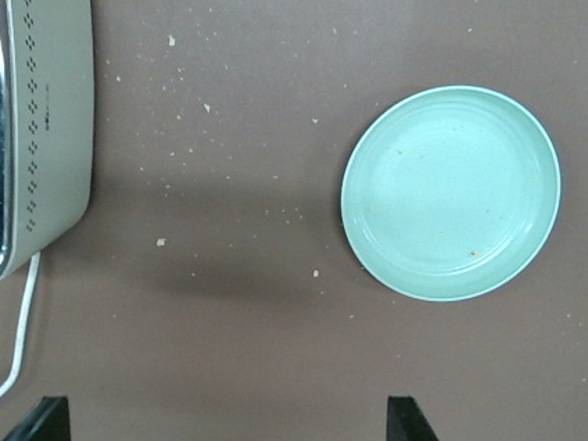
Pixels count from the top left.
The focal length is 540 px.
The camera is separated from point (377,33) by 47 centimeters.
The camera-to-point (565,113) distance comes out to 50 centimeters.
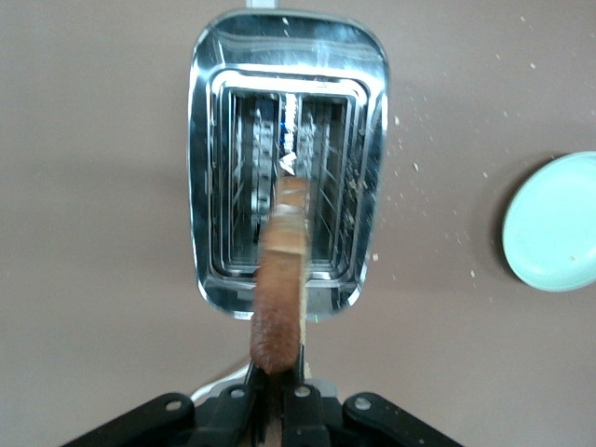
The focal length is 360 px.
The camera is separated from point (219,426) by 9 centimeters.
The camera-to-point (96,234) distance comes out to 47 centimeters.
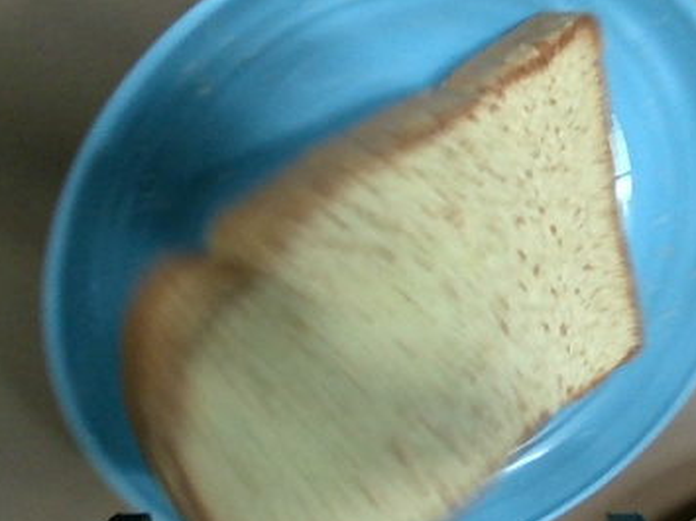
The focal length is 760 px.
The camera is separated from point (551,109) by 18 centimeters.
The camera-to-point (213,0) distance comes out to 15 centimeters.
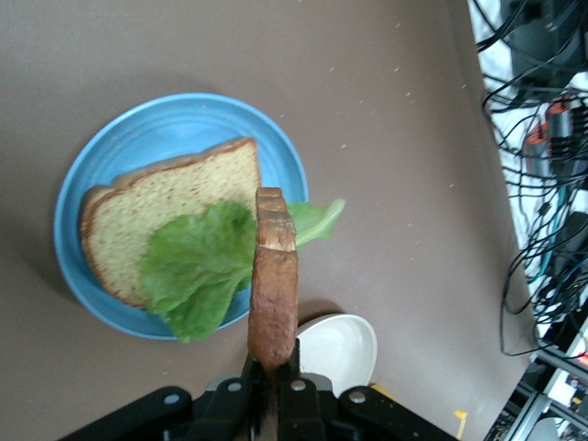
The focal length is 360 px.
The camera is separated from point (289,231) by 15 centimeters.
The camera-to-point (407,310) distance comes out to 56 centimeters.
